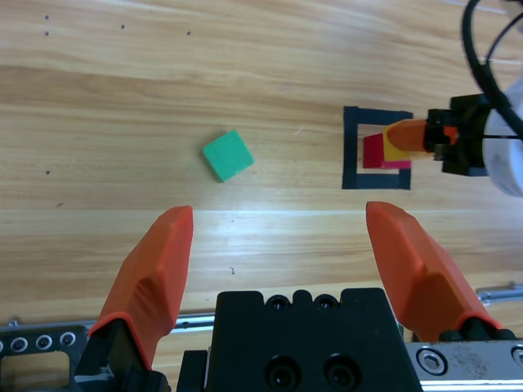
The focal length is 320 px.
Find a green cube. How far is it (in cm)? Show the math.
Location: (227, 155)
Endpoints: (208, 167), (245, 144)
Size in pixels = √((245 - 208)² + (167 - 144)²) = 44 px
Real size ≈ 4.4 cm
Distance = focal length · real size / size in pixels = 320 · 4.4 / 44 = 32.0 cm
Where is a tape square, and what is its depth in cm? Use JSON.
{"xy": [351, 155], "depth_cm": 40.3}
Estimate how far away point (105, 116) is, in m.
0.33
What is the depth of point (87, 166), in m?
0.33
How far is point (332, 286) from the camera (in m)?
0.40
